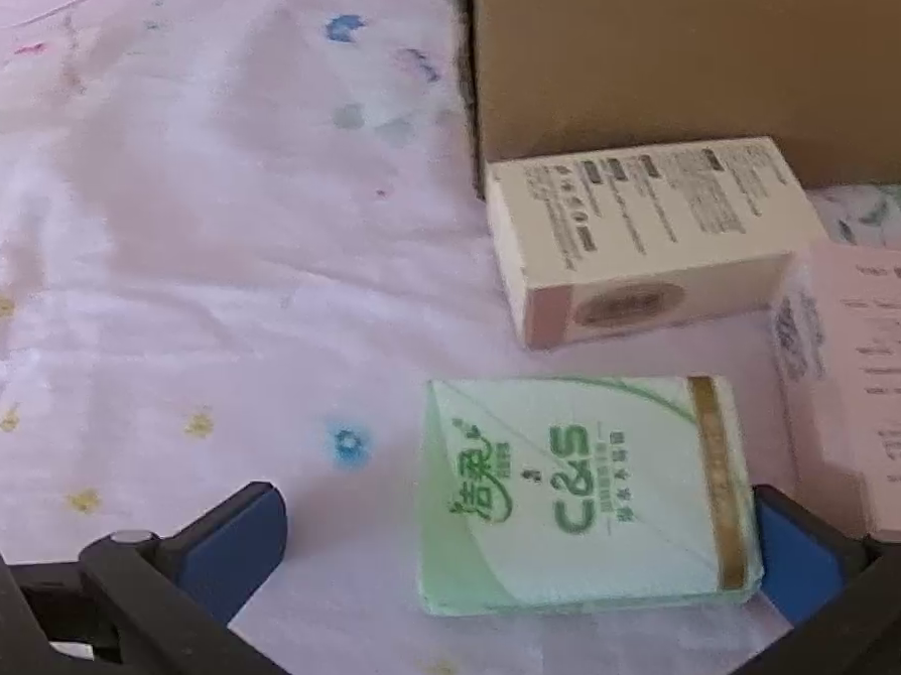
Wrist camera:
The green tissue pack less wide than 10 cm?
Yes
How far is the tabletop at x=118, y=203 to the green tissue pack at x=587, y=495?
16.6 cm
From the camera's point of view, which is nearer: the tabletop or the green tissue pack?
The green tissue pack
